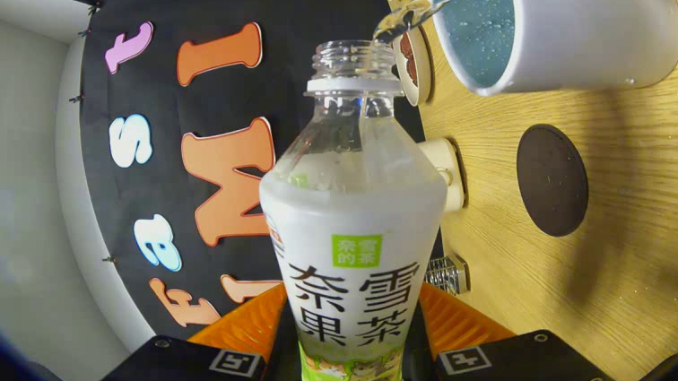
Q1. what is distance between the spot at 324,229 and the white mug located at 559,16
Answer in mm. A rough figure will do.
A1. 87

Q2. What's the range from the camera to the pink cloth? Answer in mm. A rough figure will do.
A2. not visible

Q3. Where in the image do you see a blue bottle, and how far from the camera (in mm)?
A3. not in view

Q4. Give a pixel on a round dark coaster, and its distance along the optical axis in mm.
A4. 551,178, 178 mm

